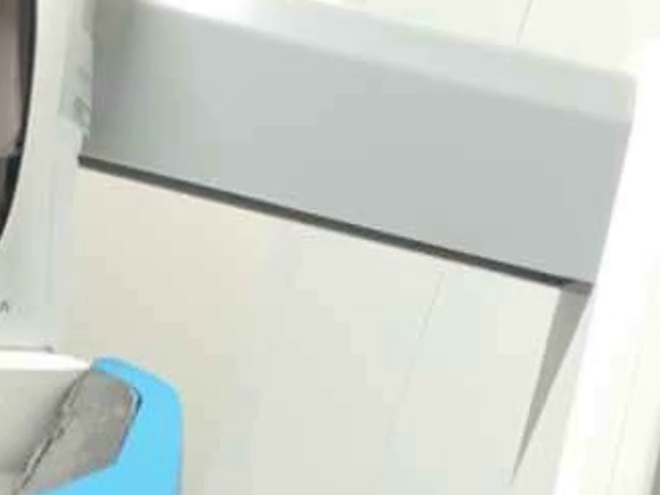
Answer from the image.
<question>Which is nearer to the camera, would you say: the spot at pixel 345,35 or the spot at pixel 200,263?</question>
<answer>The spot at pixel 345,35 is closer to the camera.</answer>
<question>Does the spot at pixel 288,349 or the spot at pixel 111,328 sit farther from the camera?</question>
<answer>Farther: the spot at pixel 111,328</answer>
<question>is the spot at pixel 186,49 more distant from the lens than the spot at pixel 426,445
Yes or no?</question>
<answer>No.</answer>
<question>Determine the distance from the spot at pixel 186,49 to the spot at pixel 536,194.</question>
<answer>Just about 3.4 inches.</answer>
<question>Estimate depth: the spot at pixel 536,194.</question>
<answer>It's about 8.2 inches away.</answer>
